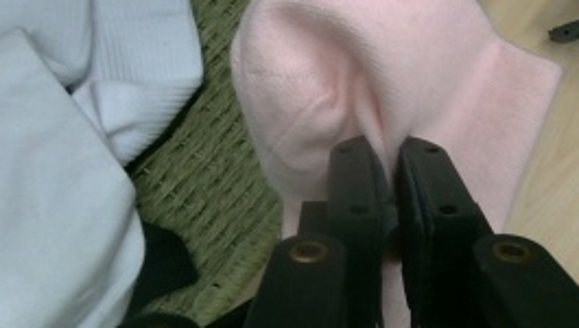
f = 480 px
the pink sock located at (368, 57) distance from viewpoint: 10.2 cm
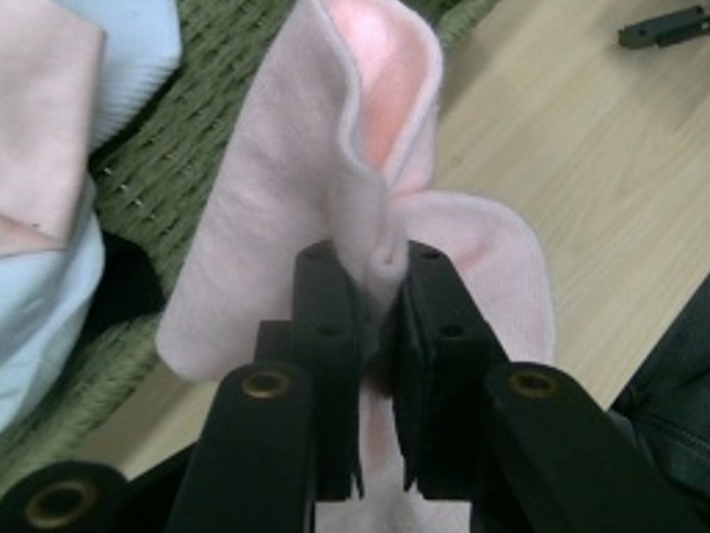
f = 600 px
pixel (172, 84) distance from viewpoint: 26.2 cm
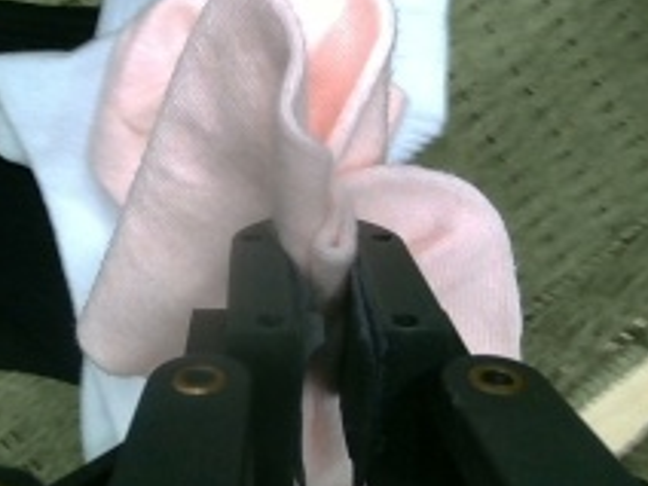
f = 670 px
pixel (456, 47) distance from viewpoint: 25.5 cm
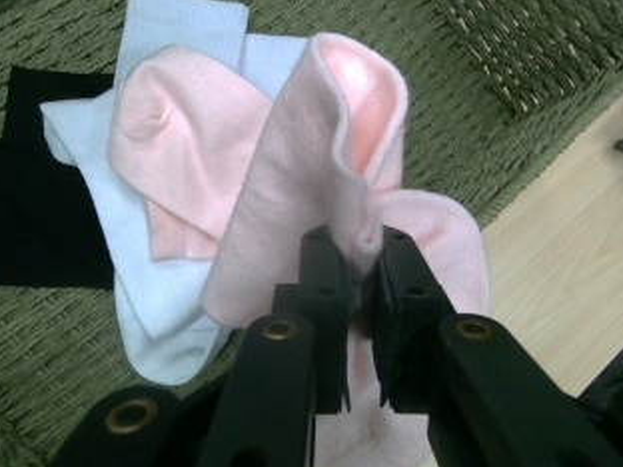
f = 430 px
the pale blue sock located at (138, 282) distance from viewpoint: 21.9 cm
